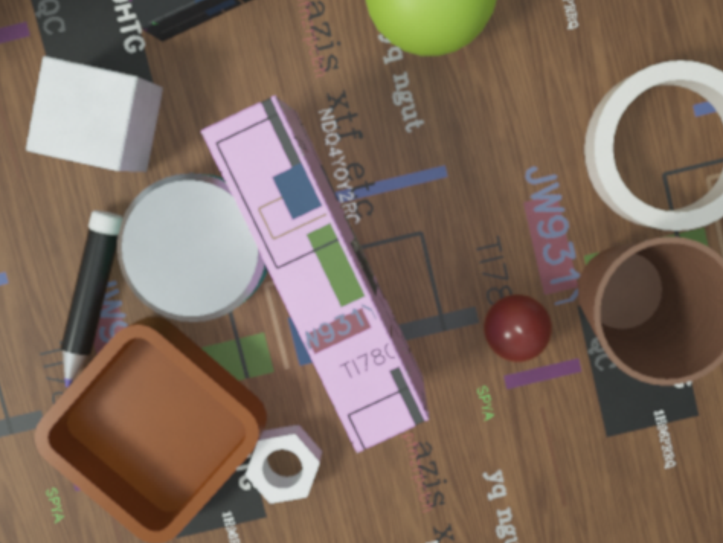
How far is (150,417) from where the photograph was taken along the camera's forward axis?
1.692 feet

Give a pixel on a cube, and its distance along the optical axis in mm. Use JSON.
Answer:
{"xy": [93, 116], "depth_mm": 449}

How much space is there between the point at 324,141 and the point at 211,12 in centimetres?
9.8

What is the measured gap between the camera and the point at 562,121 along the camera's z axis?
490 mm

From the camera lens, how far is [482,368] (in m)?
0.508

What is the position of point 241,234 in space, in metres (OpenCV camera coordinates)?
(-0.068, -0.021, 0.469)

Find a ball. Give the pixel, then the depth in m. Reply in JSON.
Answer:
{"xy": [517, 328], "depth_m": 0.464}

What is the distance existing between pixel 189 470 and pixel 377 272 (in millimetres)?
169

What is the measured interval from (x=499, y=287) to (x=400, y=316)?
6.3 cm

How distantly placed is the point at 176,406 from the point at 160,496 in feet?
0.190

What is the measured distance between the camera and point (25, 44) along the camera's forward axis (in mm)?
497

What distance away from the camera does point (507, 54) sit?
1.598 ft

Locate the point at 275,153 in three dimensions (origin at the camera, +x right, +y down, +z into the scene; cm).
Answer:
(-4.2, -5.8, 40.6)

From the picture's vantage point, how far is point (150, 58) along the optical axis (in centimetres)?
49.5

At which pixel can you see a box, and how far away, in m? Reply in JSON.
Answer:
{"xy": [321, 270], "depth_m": 0.411}

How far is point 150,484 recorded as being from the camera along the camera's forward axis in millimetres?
520

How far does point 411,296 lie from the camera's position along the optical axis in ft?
1.656
